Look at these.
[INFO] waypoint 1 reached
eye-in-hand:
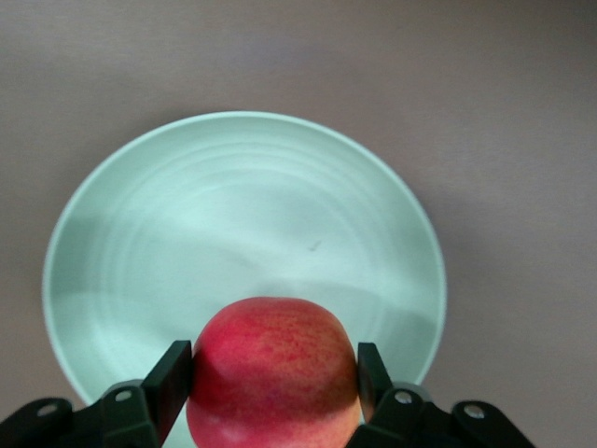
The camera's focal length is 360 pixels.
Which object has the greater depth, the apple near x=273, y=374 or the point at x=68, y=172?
The point at x=68, y=172
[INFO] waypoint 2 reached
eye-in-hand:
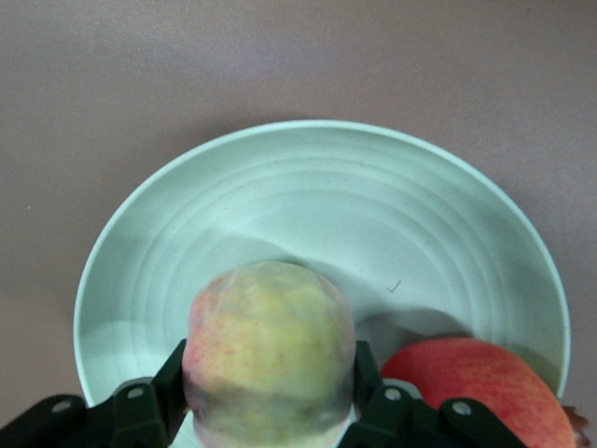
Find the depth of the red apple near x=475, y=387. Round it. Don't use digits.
Thirteen centimetres
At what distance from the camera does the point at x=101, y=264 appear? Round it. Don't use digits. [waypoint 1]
Twenty-one centimetres
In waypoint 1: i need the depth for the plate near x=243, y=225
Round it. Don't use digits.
Twenty-one centimetres
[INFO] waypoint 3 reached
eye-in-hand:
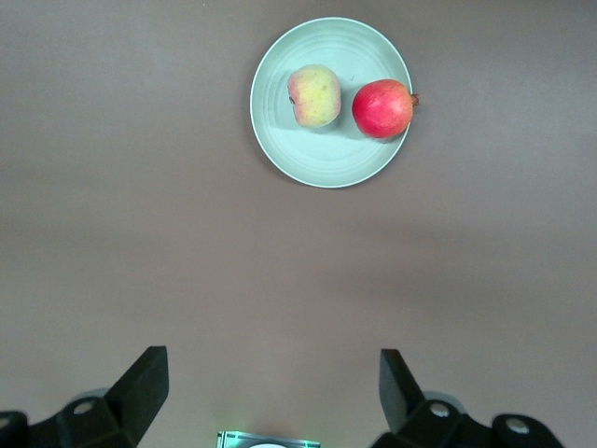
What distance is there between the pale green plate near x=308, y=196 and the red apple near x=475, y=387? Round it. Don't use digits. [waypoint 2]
Ten centimetres
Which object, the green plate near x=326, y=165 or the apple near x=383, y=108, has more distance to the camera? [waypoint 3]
The green plate
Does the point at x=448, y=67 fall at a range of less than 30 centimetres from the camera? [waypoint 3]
Nope
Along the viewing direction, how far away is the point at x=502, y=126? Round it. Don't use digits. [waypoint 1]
Twenty-one centimetres
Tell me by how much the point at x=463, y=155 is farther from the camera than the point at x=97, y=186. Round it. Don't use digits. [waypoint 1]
Three centimetres
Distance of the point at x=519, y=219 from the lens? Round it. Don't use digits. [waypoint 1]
Twenty-three centimetres
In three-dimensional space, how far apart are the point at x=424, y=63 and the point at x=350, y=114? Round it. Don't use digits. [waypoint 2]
Four centimetres
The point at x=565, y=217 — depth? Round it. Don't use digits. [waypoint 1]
Twenty-three centimetres
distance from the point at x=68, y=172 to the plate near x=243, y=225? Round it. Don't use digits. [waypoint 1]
Ten centimetres
